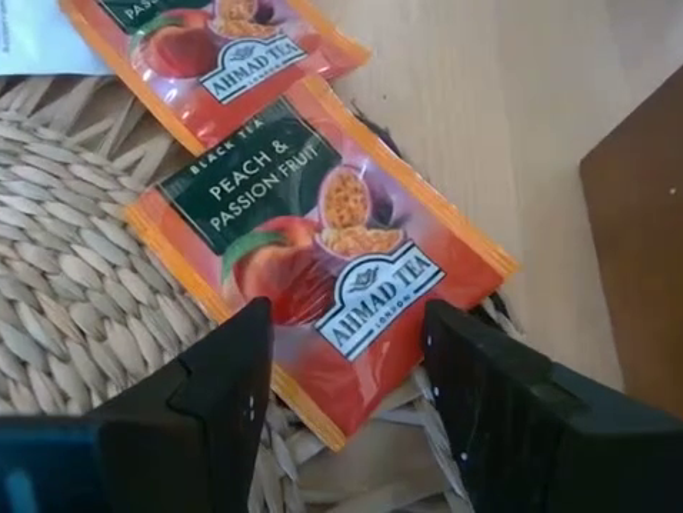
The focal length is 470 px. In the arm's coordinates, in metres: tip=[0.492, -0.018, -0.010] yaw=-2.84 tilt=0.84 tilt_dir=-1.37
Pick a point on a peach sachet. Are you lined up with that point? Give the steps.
Peach sachet: at (320, 255)
Going straight down, the gripper lands at: (343, 333)
Offset right in the image ~ -0.005 m
Offset up in the image ~ 0.018 m
Image right, in the arm's axes = (cos(yaw), sin(yaw)) = (cos(-2.84), sin(-2.84)) = (-0.955, -0.297)
Image up, in the arm's axes = (-sin(yaw), cos(yaw)) = (0.297, -0.955)
Move = offset right * image right + offset up * image up = -0.005 * (-0.955, -0.297) + 0.018 * (0.297, -0.955) = (0.010, -0.016) m
Target = tip + move = (0.492, -0.018) + (0.010, -0.016) = (0.502, -0.034) m
Length of the move = sqrt(0.010**2 + (-0.016)**2) = 0.019 m
Lined up (within 0.02 m)? 0.019 < 0.02, so yes
